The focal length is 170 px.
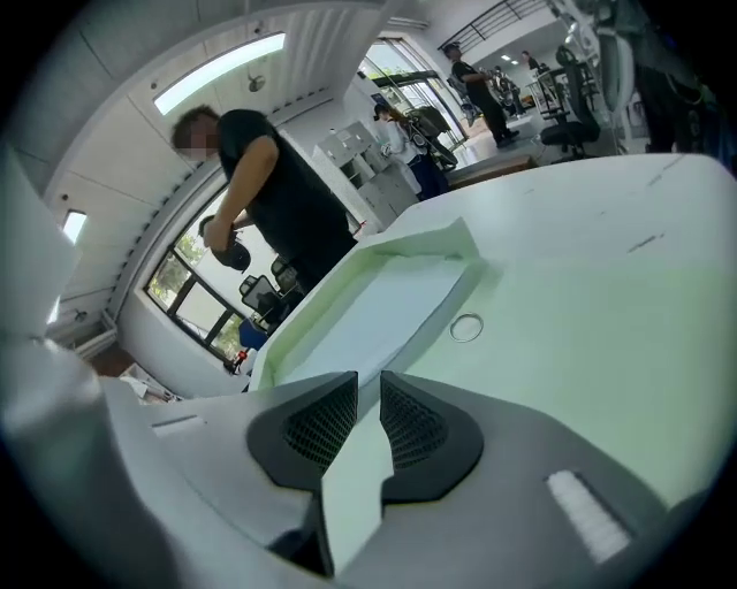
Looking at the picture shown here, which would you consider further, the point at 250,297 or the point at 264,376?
the point at 250,297

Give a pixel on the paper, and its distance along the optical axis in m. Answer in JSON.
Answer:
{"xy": [379, 318], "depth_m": 0.214}

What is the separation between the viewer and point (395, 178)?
259.3cm

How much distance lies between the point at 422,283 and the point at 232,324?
341.1 cm

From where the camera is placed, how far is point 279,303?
2374 millimetres

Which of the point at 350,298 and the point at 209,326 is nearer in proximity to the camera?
the point at 350,298

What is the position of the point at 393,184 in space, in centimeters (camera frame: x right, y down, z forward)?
(39.8, -170.4, 259.4)

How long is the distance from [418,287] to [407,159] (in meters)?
2.386

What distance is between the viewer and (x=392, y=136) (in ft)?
5.584

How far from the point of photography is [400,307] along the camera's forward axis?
0.200 metres

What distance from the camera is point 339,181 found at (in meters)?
2.422

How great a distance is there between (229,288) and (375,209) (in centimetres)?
269.0

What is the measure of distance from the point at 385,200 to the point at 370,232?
57.1 centimetres

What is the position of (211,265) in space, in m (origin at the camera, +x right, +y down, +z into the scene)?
(-2.559, -0.374, 2.236)

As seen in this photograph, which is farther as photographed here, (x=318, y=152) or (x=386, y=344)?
(x=318, y=152)

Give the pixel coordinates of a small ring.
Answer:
(468, 327)

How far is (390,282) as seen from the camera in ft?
0.832

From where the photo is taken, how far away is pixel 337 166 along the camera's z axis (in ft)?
7.158

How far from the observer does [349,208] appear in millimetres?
2946
